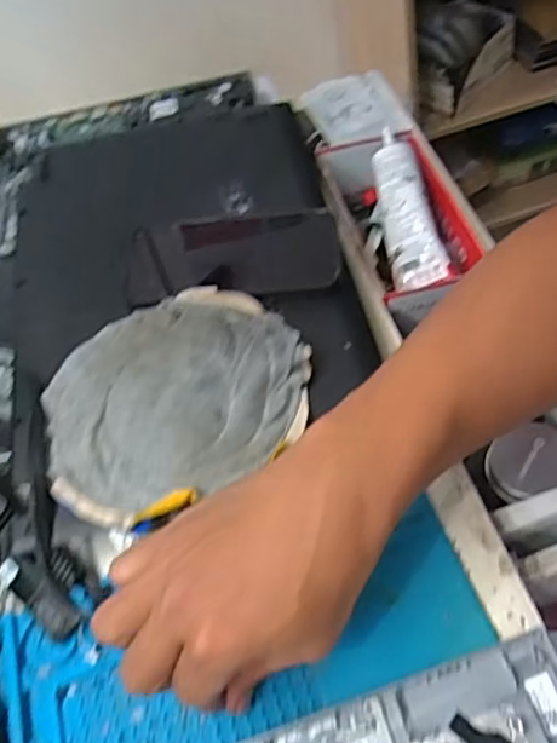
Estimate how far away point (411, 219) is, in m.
0.550
